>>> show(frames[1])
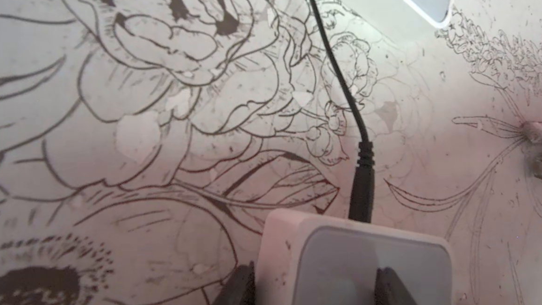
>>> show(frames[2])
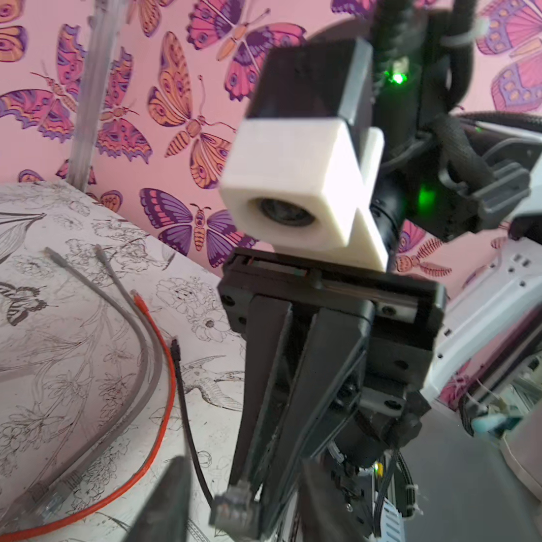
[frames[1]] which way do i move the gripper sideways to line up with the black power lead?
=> right
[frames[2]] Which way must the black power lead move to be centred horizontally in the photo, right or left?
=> right
